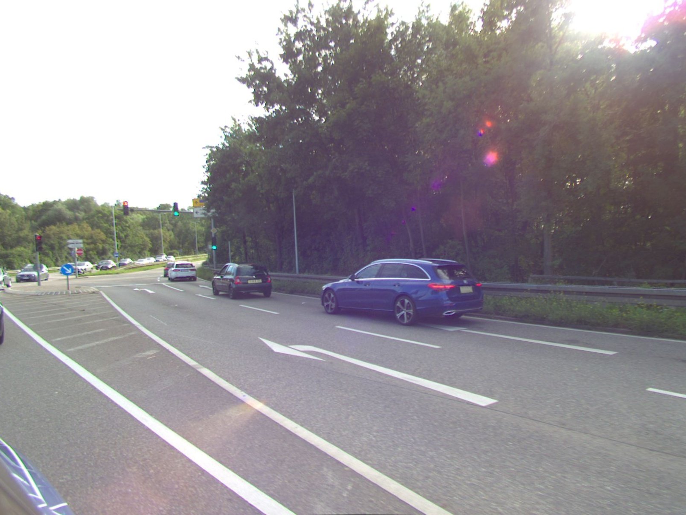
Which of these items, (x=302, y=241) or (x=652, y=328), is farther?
(x=302, y=241)

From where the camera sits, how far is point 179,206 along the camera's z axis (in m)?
36.1

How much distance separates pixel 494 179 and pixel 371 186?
514 centimetres

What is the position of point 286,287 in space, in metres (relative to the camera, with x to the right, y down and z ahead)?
(-2.64, 1.36, 20.24)

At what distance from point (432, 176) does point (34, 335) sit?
38.6ft

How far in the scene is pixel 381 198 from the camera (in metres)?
15.9

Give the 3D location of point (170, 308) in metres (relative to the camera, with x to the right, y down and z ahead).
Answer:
(-5.75, 1.65, 14.60)

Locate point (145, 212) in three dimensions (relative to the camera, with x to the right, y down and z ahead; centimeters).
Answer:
(-1601, -354, 3552)

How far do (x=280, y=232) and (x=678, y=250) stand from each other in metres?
24.2

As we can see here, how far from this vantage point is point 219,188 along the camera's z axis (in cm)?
2879

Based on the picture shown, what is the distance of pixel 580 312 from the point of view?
8673mm

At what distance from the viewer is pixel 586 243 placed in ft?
46.4

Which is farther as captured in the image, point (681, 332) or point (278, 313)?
point (278, 313)

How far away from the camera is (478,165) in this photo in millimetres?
18712

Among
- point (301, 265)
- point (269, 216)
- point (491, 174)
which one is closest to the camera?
point (491, 174)

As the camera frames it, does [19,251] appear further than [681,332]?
Yes

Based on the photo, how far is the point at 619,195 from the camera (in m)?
13.2

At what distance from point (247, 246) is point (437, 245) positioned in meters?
27.8

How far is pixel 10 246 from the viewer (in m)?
73.9

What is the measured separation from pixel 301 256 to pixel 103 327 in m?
17.9

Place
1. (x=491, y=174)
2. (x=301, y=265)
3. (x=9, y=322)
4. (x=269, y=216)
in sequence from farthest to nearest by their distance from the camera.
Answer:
(x=269, y=216), (x=301, y=265), (x=491, y=174), (x=9, y=322)

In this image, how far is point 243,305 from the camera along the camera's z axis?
1496cm

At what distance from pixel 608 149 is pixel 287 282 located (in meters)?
14.8
